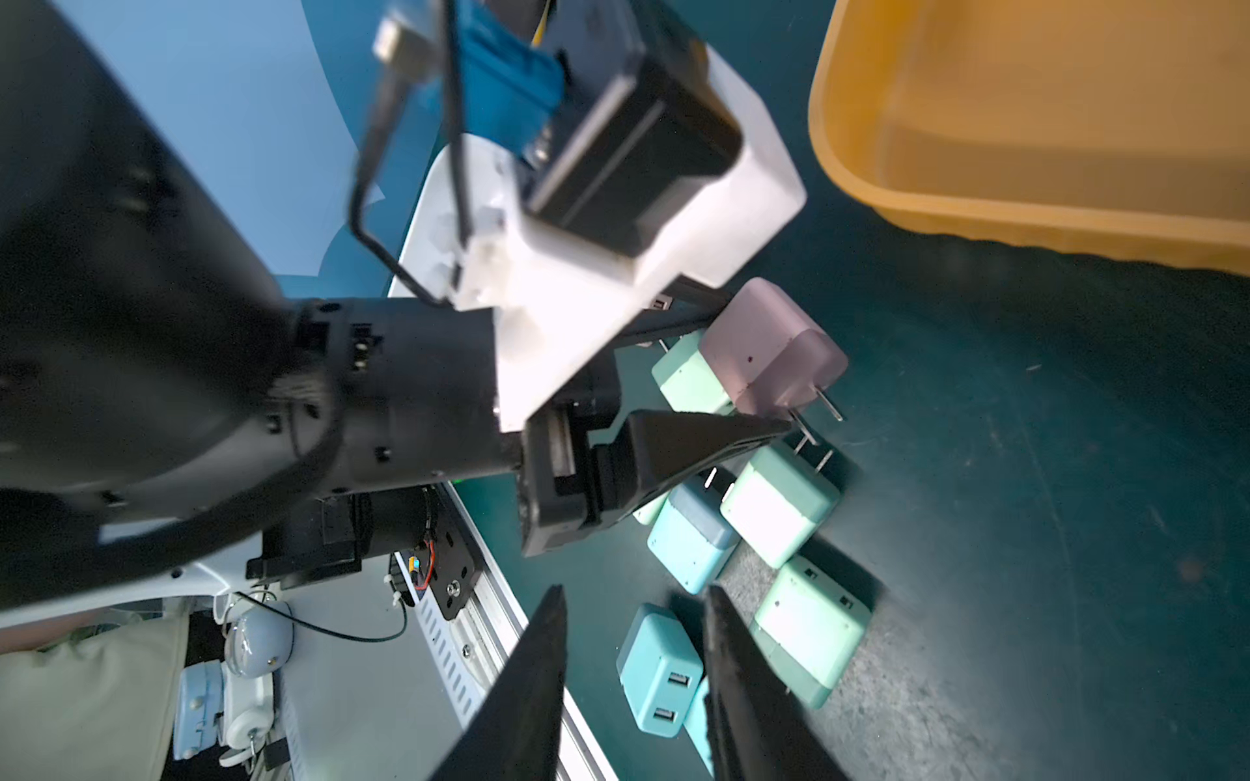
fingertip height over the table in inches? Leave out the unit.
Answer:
6.5
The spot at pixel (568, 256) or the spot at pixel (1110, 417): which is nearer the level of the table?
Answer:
spot at pixel (1110, 417)
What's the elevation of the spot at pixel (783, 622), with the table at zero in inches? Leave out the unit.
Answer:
1.0
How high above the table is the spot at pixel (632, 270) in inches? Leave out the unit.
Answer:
7.3
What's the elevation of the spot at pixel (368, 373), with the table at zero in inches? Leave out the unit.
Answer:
7.9
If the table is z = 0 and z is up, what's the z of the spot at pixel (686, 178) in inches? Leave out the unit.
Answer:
7.5
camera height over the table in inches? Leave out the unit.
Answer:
9.8
